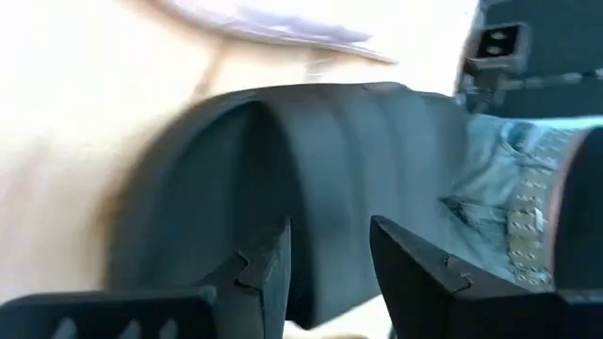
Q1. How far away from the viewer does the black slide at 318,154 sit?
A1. Estimated at 0.123 m.

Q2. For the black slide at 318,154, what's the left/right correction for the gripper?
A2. Best guess: 0.004 m left.

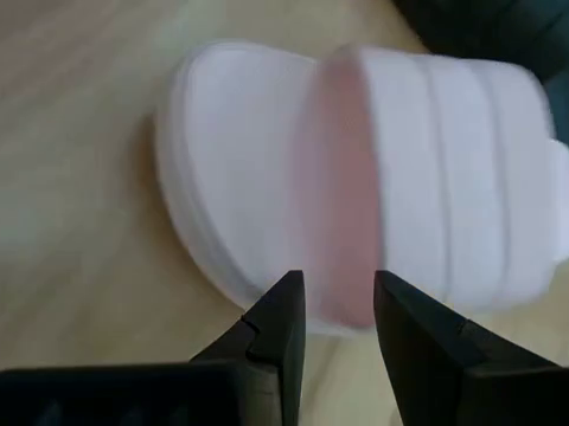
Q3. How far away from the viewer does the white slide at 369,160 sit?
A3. Estimated at 0.103 m.

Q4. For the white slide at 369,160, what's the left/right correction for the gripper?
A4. Best guess: 0.007 m right.

